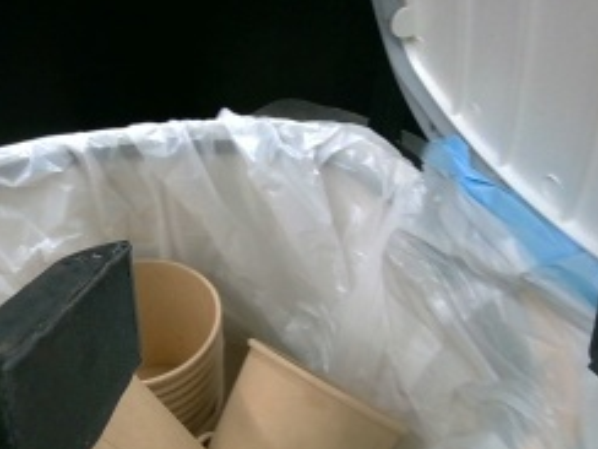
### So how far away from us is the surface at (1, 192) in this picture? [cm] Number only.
21.8

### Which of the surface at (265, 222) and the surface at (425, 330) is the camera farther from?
surface at (265, 222)

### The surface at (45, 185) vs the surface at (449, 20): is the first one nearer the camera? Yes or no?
no

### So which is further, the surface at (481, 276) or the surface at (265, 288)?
surface at (265, 288)

